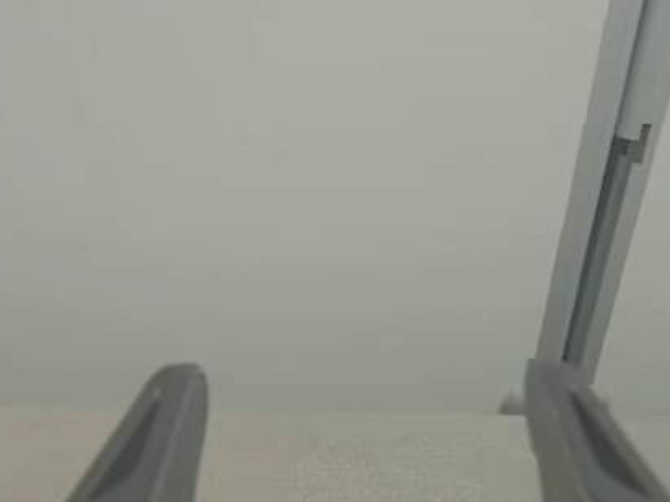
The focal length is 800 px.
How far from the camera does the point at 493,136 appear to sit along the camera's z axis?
26.57 inches

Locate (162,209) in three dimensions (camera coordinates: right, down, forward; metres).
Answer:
(-0.137, -0.032, 0.658)

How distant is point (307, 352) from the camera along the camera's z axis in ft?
2.334

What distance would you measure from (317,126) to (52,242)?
0.755 feet

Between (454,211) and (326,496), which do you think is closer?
(326,496)

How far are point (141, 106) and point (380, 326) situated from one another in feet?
0.889

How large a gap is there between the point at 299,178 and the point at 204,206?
0.080 m

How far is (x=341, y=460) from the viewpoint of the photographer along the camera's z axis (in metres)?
0.388

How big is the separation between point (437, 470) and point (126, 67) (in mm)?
399

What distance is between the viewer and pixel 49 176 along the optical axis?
64.0cm

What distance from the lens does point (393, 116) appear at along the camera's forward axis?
66.0cm

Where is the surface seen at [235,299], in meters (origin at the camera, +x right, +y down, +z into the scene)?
(-0.083, 0.042, 0.688)

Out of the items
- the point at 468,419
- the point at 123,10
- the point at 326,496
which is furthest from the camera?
the point at 123,10

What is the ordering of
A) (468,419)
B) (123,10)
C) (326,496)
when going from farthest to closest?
1. (123,10)
2. (468,419)
3. (326,496)

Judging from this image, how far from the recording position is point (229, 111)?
0.641m

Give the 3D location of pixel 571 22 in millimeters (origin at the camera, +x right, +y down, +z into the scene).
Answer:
(192, -184, 654)

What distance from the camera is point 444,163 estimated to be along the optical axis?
67.8 centimetres

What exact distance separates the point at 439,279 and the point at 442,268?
0.011m

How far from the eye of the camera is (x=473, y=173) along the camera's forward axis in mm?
682

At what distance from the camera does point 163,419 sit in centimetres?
9.2

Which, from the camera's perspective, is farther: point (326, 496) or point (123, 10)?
point (123, 10)

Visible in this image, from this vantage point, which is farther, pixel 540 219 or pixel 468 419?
pixel 540 219

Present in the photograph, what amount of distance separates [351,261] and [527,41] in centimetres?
23.0
